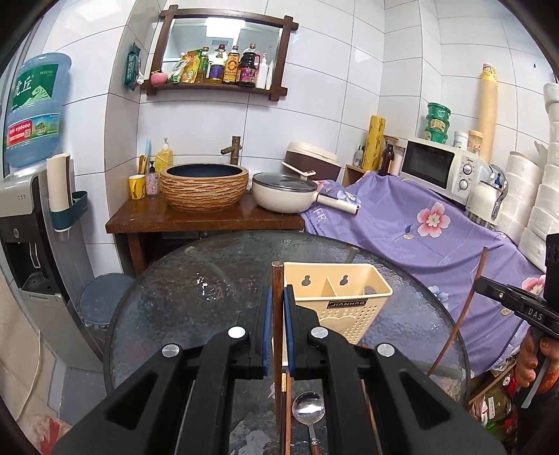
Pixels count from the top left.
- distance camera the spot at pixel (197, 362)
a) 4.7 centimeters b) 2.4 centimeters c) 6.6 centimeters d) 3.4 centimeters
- c
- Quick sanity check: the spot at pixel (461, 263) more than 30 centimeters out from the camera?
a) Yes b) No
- a
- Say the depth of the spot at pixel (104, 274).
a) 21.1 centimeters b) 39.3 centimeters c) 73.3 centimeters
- c
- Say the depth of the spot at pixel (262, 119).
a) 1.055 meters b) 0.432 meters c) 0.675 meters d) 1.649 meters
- a
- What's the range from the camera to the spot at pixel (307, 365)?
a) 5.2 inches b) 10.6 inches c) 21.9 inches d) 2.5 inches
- d
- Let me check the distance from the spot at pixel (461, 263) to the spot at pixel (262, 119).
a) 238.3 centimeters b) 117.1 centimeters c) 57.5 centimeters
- b
